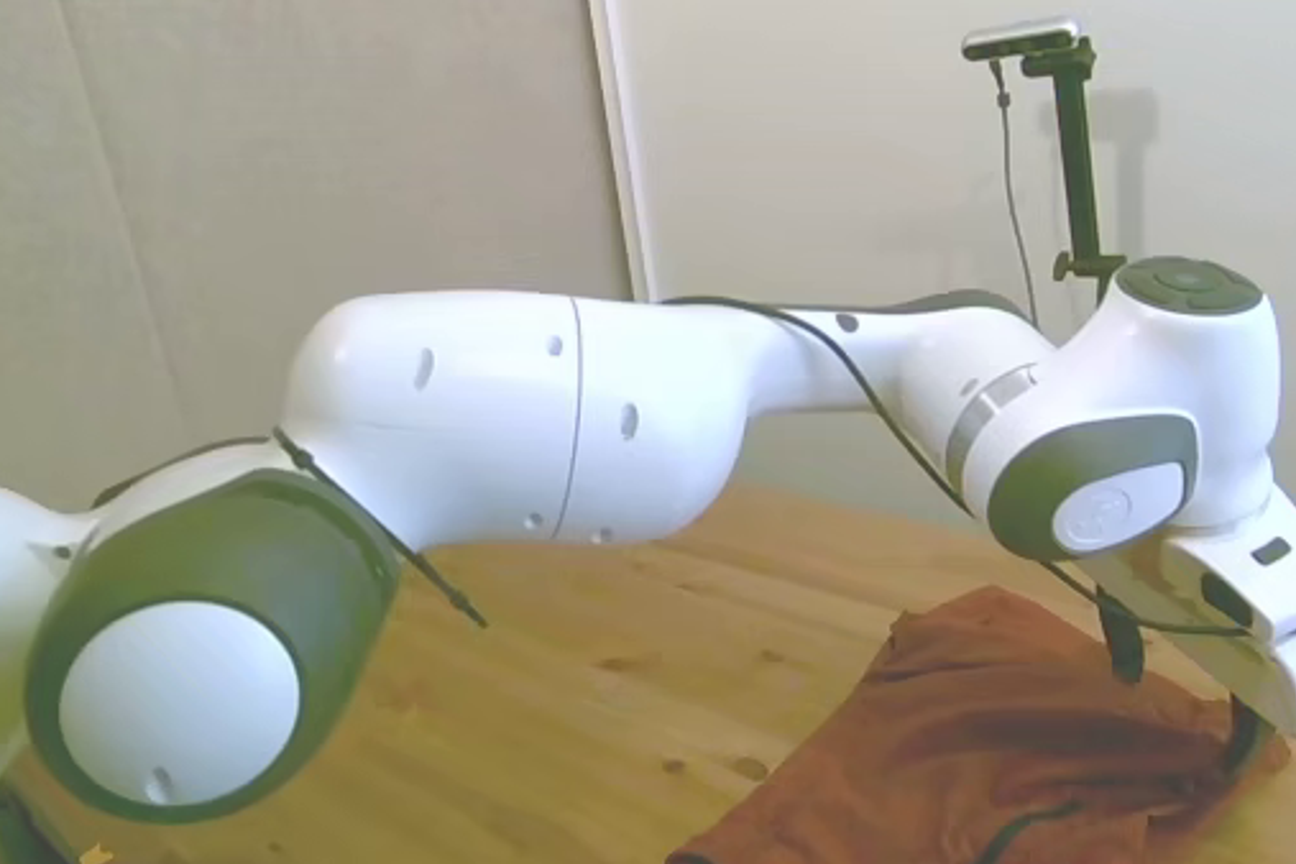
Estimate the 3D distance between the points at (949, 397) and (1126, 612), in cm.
24.8
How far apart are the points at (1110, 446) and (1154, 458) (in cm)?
2.2
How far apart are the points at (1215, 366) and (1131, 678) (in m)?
0.316
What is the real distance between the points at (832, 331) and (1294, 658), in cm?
28.7
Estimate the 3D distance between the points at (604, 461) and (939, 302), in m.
0.272
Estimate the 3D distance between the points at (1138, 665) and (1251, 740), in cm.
10.2
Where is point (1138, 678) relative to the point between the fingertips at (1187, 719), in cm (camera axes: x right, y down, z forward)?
-1.9, -1.7, 3.0
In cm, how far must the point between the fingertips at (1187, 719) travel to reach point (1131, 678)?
4.2
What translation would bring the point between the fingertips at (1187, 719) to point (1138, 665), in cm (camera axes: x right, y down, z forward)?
-2.2, -2.8, 2.4
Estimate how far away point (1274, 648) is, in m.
0.528
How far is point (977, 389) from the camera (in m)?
0.529
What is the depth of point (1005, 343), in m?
0.547
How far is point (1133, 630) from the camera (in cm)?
68.6
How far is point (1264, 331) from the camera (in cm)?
49.0
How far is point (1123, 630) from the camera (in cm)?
68.7
